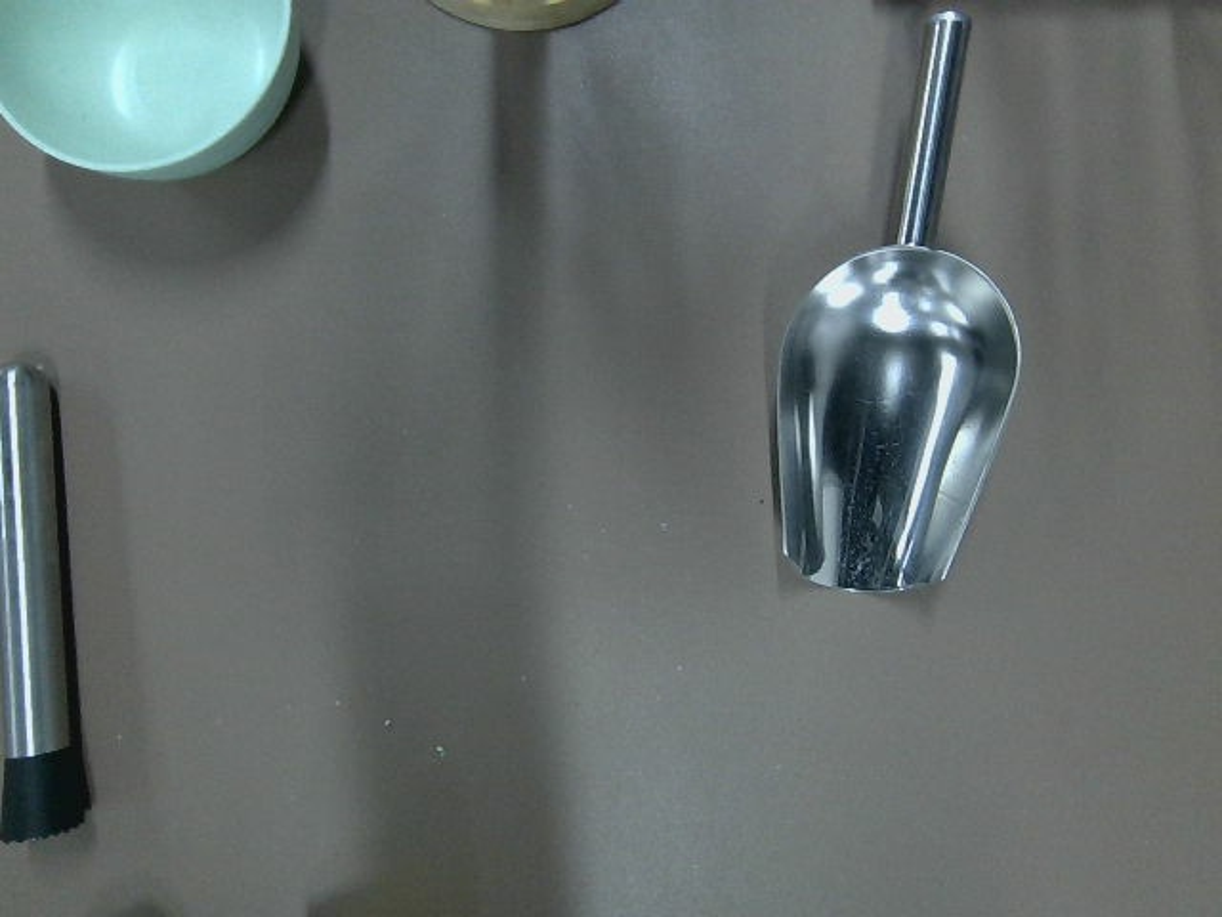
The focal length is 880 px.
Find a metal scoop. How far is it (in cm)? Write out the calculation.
Pixel: (898, 381)
Opposite edges: (823, 278), (1018, 339)
Apparent size = sqrt((1018 - 823)^2 + (339 - 278)^2) = 204 px
Real size ≈ 8.1 cm
Distance from the camera = focal length * real size / apparent size = 880 * 8.1 / 204 = 34.9 cm
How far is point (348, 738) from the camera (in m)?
0.396
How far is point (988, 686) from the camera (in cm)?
38.8
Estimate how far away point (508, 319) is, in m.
0.403
